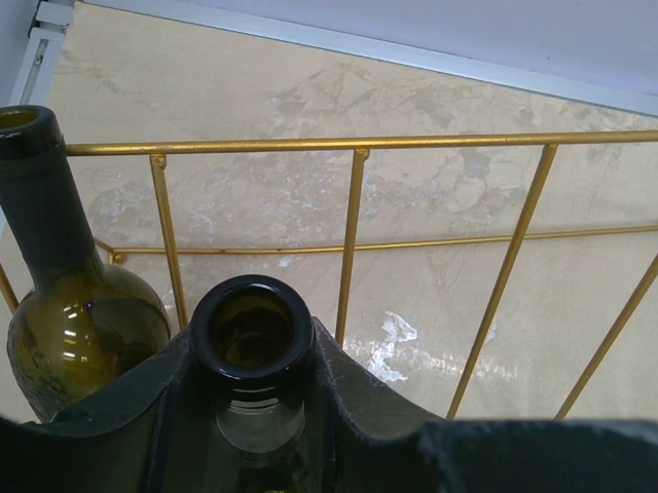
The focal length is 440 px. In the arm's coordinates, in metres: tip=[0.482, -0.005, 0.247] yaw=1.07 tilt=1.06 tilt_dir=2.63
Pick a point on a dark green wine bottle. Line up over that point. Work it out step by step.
Dark green wine bottle: at (252, 324)
Going straight down, the gripper lands at: (258, 322)
Error right in the picture ≈ -0.001 m
Error up in the picture ≈ -0.002 m
Picture right, in the arm's axes = (cos(yaw), sin(yaw)) = (cos(1.07), sin(1.07)) = (0.480, 0.877)
Picture up, in the arm's axes = (-sin(yaw), cos(yaw)) = (-0.877, 0.480)
Move = error right × picture right + error up × picture up = -0.001 × (0.480, 0.877) + (-0.002) × (-0.877, 0.480) = (0.001, -0.002) m
Goal = tip + move = (0.482, -0.005) + (0.001, -0.002) = (0.483, -0.007) m
Distance to move = √(0.001² + (-0.002)²) = 0.002 m
Lined up before moving (within 0.02 m)? 0.002 < 0.02, so yes
